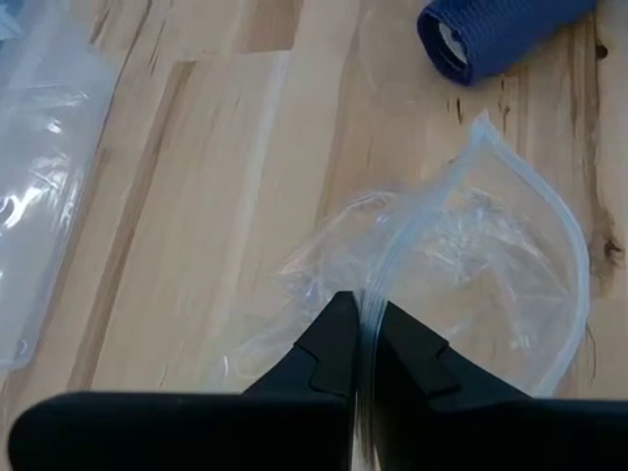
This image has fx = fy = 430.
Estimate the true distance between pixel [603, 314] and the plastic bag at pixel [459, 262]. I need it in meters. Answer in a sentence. My estimate is 0.060 metres.
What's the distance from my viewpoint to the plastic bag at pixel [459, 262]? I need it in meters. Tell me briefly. Somewhere near 0.194 metres.
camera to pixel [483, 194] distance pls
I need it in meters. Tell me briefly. Estimated at 0.203 metres.
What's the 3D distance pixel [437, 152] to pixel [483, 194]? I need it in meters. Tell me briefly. About 0.034 metres apart.
